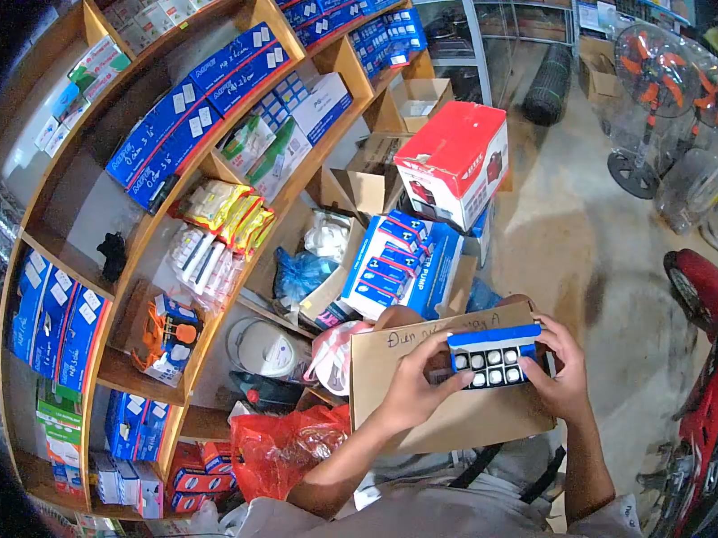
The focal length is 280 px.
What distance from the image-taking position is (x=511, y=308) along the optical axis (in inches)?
14.63

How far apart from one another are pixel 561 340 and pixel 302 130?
88.6 cm

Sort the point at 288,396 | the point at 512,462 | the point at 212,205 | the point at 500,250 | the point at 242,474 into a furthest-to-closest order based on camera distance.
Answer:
the point at 500,250, the point at 288,396, the point at 242,474, the point at 212,205, the point at 512,462

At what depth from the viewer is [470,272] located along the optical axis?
908 mm

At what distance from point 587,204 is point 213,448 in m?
2.003

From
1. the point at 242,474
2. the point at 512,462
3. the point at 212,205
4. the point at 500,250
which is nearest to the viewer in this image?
the point at 512,462

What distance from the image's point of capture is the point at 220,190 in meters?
0.623

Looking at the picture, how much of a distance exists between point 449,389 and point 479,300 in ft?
2.348

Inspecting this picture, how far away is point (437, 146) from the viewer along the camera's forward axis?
75.2 cm

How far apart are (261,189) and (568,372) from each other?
2.694 ft

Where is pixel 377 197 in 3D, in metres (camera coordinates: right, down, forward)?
(0.063, -0.249, 0.946)

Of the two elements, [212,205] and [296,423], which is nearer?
[212,205]

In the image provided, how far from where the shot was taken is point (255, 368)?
2.871 ft

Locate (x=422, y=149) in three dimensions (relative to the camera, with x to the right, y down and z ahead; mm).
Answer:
(188, -362, 767)

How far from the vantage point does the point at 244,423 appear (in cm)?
77.5

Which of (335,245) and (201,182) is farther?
(335,245)

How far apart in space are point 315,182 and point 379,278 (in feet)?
1.653

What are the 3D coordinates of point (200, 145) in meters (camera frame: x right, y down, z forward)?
(-0.396, -0.300, 0.549)

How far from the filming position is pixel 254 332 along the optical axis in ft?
3.004

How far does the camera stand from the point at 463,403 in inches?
12.99

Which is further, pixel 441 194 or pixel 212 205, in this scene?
pixel 441 194

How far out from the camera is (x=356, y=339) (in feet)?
1.465

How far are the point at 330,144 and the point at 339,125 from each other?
0.103m
